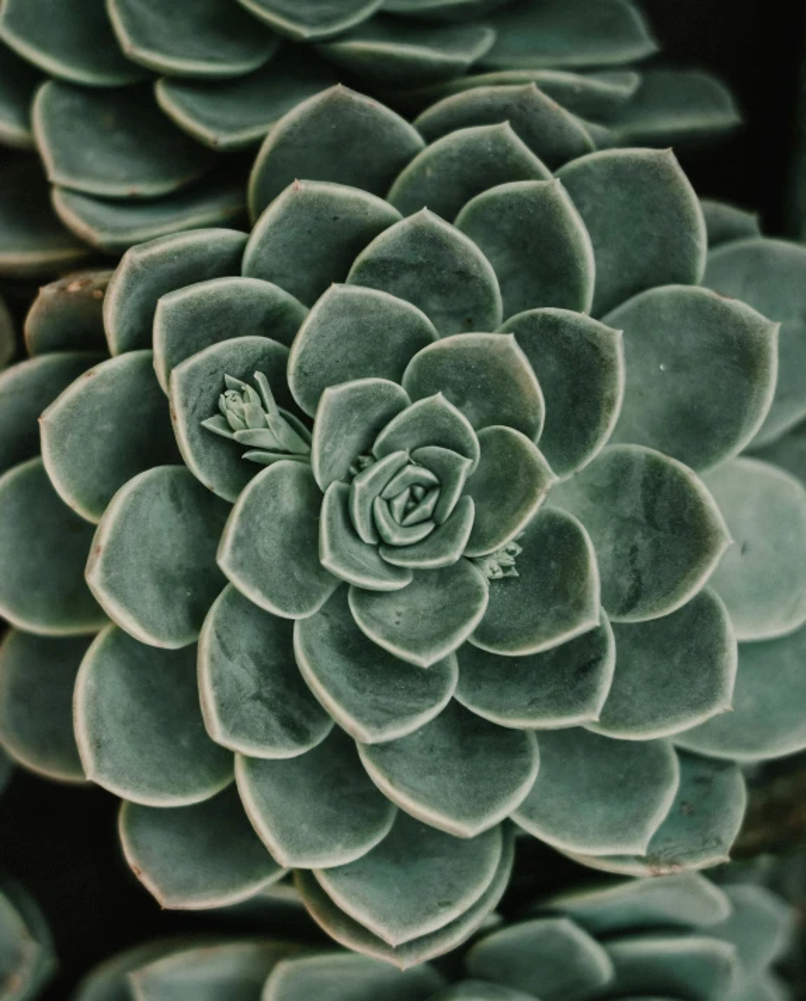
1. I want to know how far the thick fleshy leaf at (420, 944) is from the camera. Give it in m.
0.269 metres
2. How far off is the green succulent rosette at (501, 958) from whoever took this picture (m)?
0.285 metres
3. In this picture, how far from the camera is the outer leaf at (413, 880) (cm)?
27.0 centimetres
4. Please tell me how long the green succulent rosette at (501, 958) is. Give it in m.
0.125 metres
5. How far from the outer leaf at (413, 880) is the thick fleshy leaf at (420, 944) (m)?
0.010 metres
